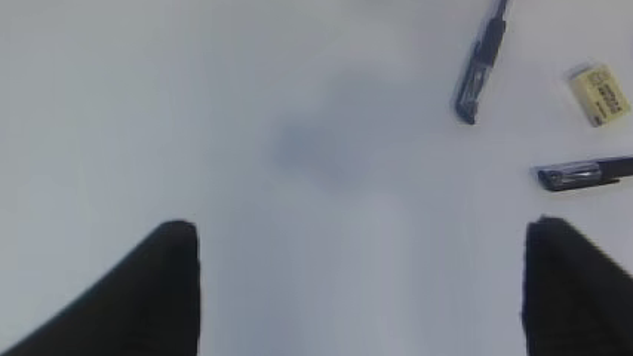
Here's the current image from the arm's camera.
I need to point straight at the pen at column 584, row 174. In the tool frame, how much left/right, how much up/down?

right by 12.8cm, down by 12.6cm

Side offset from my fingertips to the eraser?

right by 13.9cm

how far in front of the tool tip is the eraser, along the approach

approx. 29.8cm

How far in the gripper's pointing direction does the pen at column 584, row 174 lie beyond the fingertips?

approx. 26.5cm

